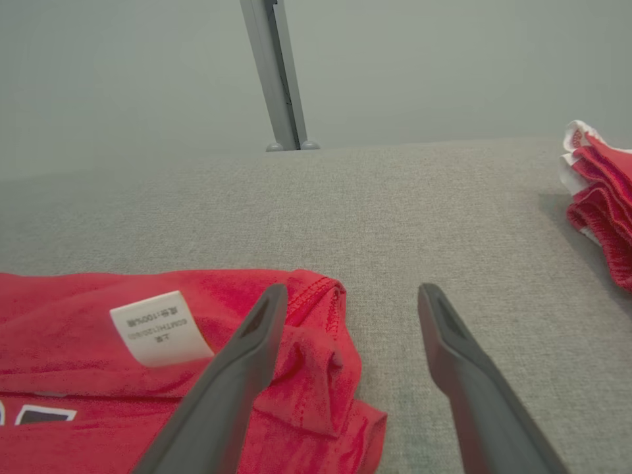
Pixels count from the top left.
range to the white label at (156, 328) ... 0.117 m
distance from the point at (114, 350) to the point at (153, 183) ... 0.237 m
the point at (579, 450) camera distance ... 0.107 m
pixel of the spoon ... Not in this picture
